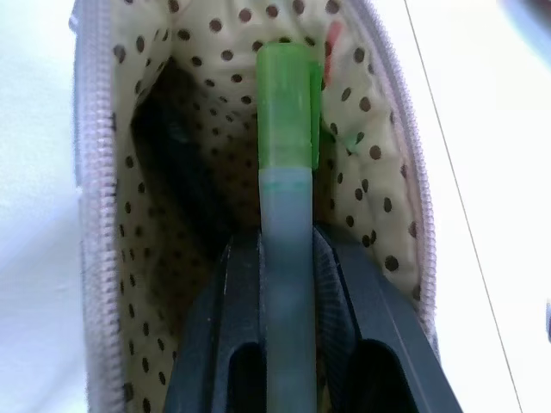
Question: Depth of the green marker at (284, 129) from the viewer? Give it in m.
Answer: 0.090

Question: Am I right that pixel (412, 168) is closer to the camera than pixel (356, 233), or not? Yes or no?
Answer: Yes.

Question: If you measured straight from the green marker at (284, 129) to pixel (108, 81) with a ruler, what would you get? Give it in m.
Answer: 0.044

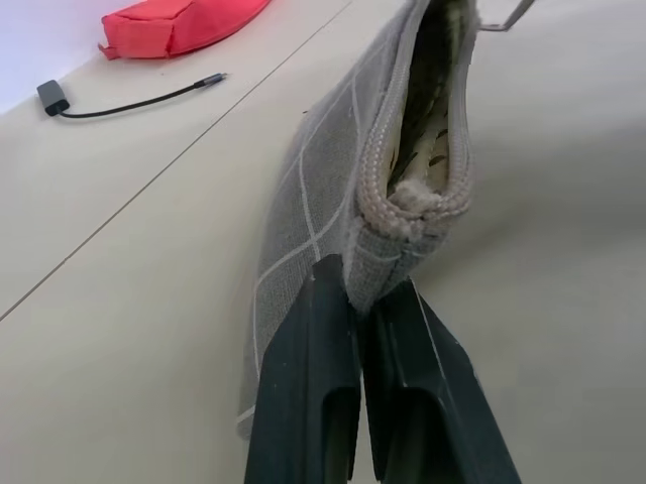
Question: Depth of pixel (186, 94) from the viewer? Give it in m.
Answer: 0.396

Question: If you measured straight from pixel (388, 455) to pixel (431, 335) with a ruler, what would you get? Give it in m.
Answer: 0.021

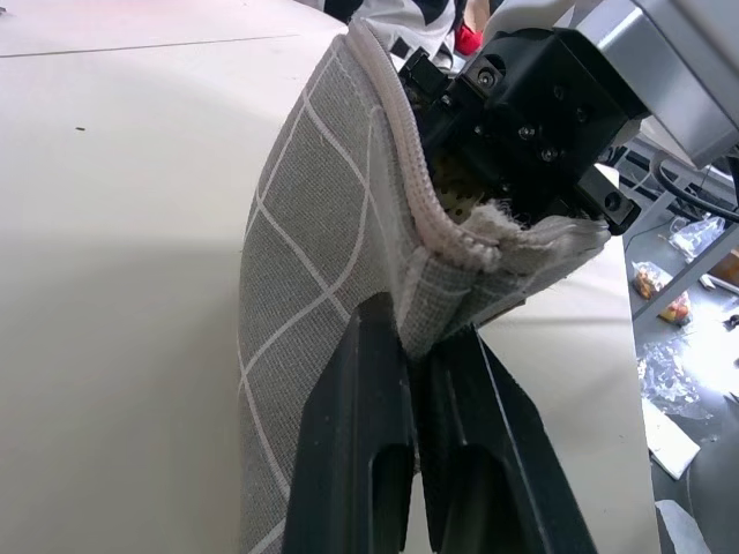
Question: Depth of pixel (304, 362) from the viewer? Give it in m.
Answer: 0.108

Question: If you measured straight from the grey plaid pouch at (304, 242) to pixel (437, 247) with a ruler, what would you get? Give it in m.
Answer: 0.066

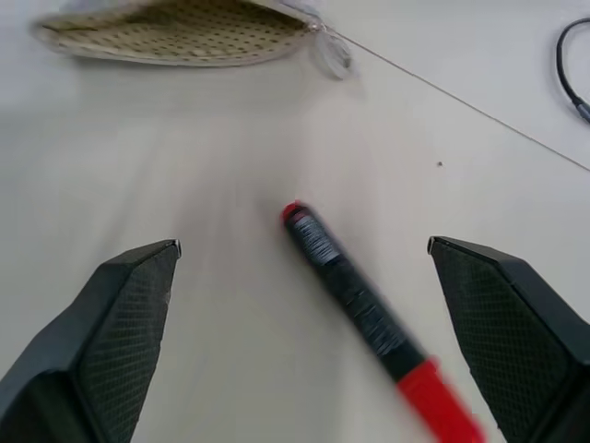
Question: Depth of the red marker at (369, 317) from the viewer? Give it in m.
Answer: 0.159

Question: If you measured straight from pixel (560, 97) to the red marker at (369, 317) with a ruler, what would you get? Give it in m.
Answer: 0.232

